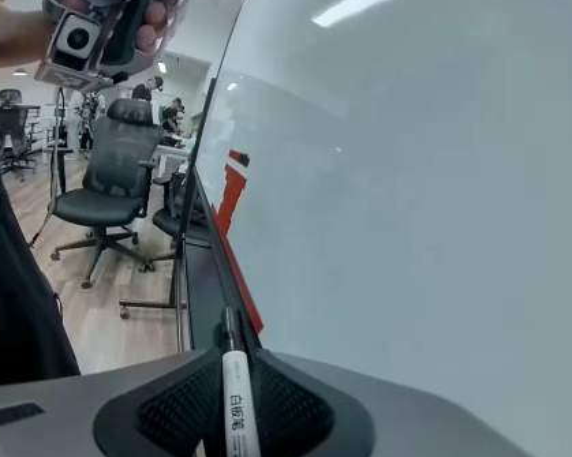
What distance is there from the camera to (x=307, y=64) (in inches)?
6.11

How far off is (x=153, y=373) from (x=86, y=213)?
53.65 inches

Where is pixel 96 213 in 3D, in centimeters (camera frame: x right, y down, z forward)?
(-108.3, -11.9, 88.9)

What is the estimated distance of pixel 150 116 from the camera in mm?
1181

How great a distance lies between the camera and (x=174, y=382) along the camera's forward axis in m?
0.055

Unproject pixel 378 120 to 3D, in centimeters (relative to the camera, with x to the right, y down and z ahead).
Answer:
(4.6, -5.2, 9.5)

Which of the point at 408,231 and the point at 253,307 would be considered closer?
the point at 408,231

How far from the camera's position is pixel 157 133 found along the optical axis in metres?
1.241

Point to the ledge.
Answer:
(201,272)

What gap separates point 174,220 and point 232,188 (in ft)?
3.357

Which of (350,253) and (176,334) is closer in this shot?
(350,253)

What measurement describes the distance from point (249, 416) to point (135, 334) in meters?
1.140

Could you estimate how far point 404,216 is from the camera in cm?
7.9

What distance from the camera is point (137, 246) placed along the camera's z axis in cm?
137.2

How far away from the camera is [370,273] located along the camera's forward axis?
0.088 meters

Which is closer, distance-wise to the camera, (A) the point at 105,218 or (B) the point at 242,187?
(B) the point at 242,187

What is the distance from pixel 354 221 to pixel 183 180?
122.8 centimetres

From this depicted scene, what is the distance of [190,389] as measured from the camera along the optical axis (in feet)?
0.204

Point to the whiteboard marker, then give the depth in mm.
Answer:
(235, 430), 74 mm
